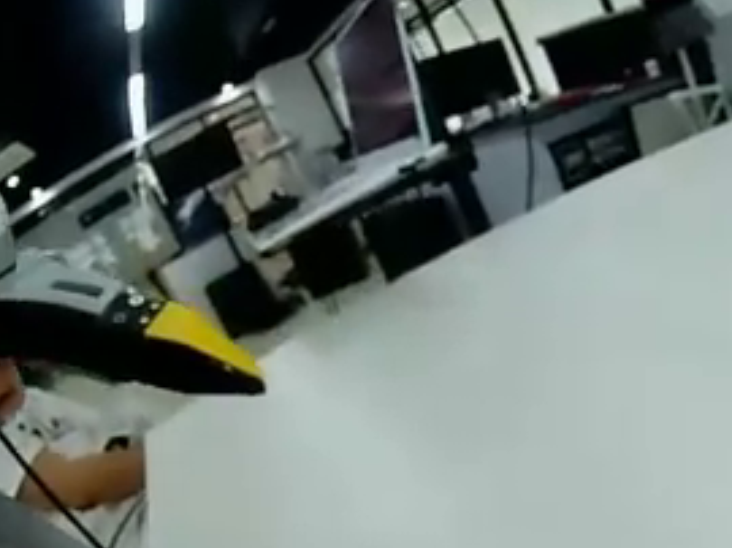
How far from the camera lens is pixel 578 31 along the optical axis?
2.808 metres

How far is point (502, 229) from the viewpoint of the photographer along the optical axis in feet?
2.225

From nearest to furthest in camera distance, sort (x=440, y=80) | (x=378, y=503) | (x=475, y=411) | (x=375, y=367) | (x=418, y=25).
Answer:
(x=378, y=503)
(x=475, y=411)
(x=375, y=367)
(x=440, y=80)
(x=418, y=25)

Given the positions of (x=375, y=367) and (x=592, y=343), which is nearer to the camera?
(x=592, y=343)

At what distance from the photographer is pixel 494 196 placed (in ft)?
6.940

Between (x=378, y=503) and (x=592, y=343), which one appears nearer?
(x=378, y=503)

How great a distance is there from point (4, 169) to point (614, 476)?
4.274 meters

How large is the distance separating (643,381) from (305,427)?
235 millimetres

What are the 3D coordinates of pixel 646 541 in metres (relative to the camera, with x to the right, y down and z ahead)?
(0.106, 0.097, 0.179)

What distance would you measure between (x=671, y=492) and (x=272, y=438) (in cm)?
28.6

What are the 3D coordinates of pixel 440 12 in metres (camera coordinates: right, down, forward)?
(0.499, -1.975, 3.930)

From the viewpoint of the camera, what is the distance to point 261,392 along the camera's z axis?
19.1 cm

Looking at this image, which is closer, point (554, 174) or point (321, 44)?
point (554, 174)

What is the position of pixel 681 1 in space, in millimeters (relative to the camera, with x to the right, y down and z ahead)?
(1165, -1143, 1819)

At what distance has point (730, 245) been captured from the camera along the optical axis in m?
0.388

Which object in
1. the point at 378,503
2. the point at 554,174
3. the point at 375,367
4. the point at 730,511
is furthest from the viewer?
the point at 554,174

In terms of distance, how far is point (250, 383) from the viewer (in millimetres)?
190

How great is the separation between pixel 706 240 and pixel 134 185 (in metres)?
4.500

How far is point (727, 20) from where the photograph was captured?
5.823 ft

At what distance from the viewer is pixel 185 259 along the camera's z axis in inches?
141.25

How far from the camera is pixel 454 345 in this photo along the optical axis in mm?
421

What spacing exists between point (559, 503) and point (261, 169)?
3.899m

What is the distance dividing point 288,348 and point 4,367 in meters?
0.372
